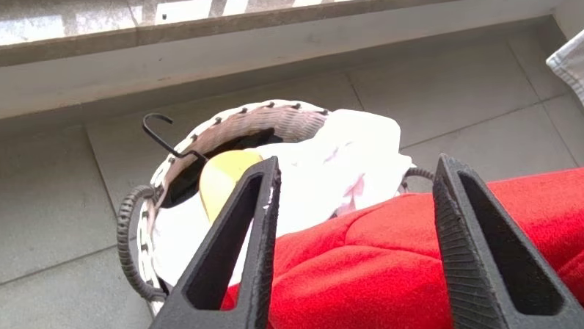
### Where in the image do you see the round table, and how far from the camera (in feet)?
No round table in view.

### Where in the image do you see the laundry basket, and how far from the camera (in feet)?
(227, 134), 2.2 ft

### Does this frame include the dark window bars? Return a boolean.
False

